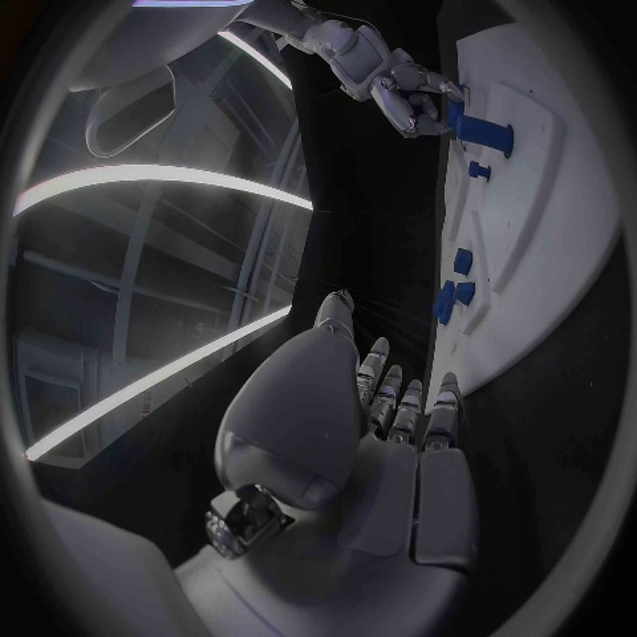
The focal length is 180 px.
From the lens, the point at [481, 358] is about 10.2 centimeters away.
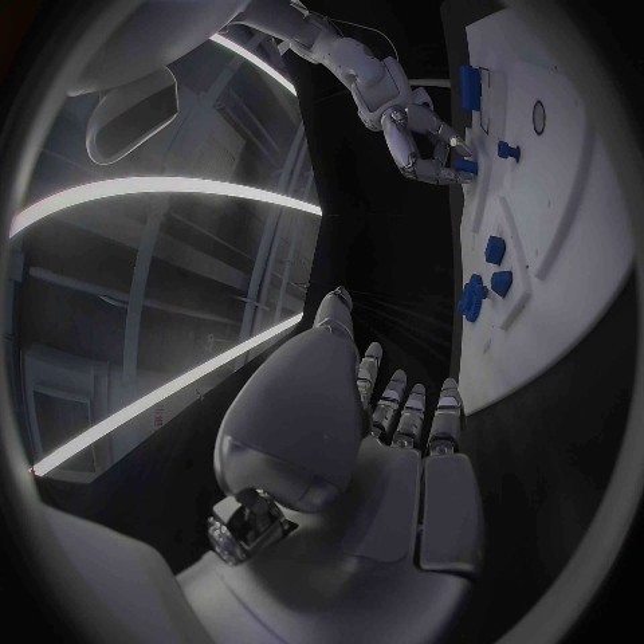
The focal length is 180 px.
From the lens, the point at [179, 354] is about 182.1 centimeters away.
